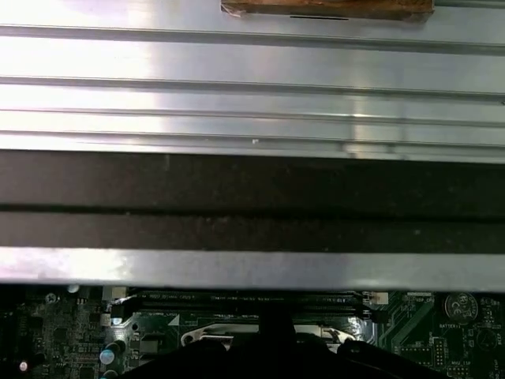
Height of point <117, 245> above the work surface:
7 inches
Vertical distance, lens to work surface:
9 inches
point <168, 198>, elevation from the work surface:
7 inches
